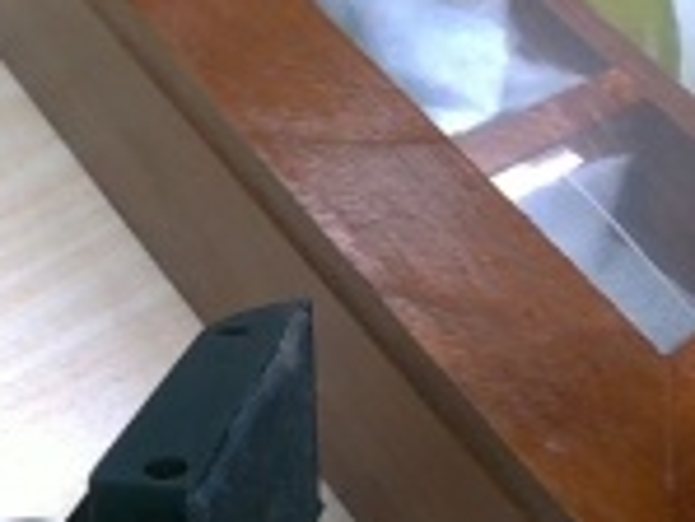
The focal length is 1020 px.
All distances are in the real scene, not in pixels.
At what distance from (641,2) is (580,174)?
4.4 centimetres

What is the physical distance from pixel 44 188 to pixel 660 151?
4.56 inches

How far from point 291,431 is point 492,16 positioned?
97mm

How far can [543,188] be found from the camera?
146 millimetres

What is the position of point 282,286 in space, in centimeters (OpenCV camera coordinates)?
(-0.9, 0.4, 14.4)

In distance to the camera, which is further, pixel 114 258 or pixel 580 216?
pixel 114 258

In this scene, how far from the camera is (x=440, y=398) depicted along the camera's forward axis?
0.12 metres

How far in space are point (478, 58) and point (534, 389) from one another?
65 millimetres

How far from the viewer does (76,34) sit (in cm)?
17.1

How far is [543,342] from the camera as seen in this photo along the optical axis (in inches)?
4.59

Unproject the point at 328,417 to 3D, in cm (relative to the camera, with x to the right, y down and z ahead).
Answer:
(-0.2, 2.4, 15.3)

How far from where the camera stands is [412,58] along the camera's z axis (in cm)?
15.8

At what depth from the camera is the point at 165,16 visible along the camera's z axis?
0.475 ft

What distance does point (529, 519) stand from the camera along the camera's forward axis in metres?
0.11

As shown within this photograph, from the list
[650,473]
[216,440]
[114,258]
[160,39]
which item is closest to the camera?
[216,440]

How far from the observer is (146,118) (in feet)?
0.53

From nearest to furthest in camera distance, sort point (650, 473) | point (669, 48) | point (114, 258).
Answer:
point (650, 473), point (669, 48), point (114, 258)

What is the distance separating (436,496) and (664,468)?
0.04 m

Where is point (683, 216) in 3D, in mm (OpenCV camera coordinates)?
(50, -7, 145)

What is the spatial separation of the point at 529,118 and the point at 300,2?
0.122 ft

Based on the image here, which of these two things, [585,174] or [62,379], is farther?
[62,379]

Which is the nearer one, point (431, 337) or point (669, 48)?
point (431, 337)

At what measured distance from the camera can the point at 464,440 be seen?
4.65 inches
